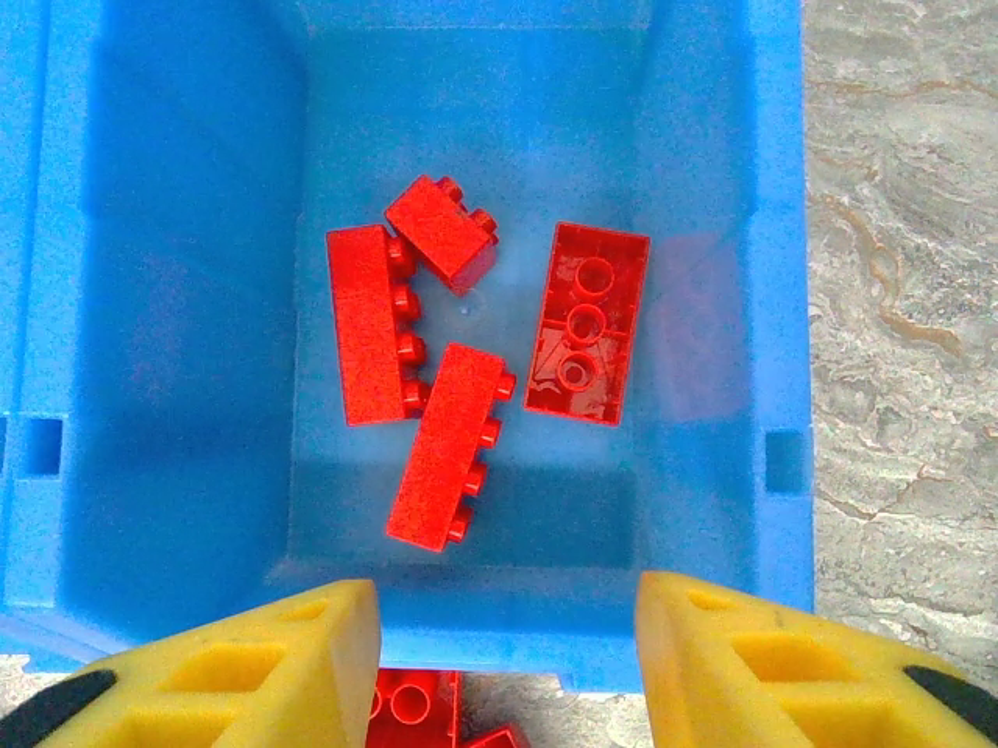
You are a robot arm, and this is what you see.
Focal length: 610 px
From what the wrist cam shows, up or down to be dead-on the blue bin located at (735, 234)? Answer in a sentence.
Answer:
To aim directly at the blue bin located at (735, 234), the end effector must shift, in its own camera frame, up.
Would the blue bin located at (735, 234) remain out ahead of the end effector after it moves 0.1 metres forward?
Answer:
No.
How far must the arm move sideways so the gripper is aligned with the blue bin located at (735, 234)? No need to be exact. Answer in a sentence.
Answer:
Compared with the fingertips, the blue bin located at (735, 234) sits off to the side by 0.05 metres to the right.
